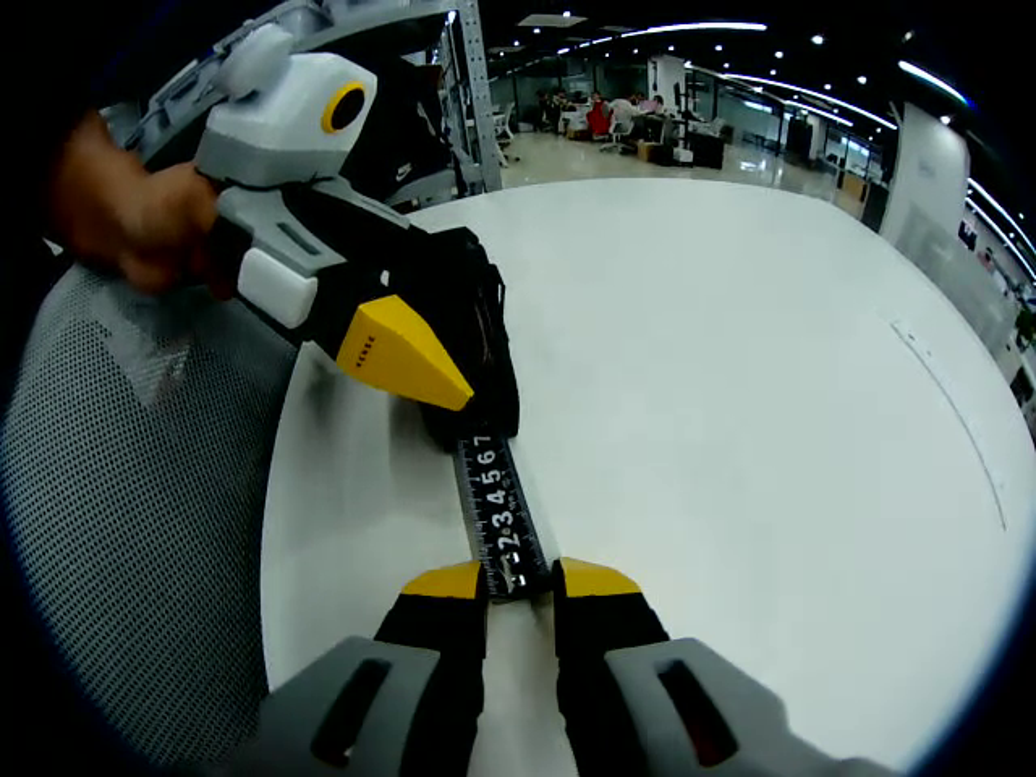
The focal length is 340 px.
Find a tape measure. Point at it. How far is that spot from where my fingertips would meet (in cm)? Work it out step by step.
Where the fingertips would meet: pixel (534, 557), depth ≈ 12.5 cm
Tape measure: pixel (502, 533), depth ≈ 12.1 cm
Forward = object depth − fingertip depth = 12.1 − 12.5 = -0.4 cm
Right of the fingertips ≈ -1.2 cm
Down from the fingertips ≈ -1.2 cm
Total distance = √(forward² + right² + down²) = √((-0.4)² + (-1.2)² + (-1.2)²) = 1.7 cm
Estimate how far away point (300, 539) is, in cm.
13.6
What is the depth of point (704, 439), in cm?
15.4
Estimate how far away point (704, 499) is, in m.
0.135
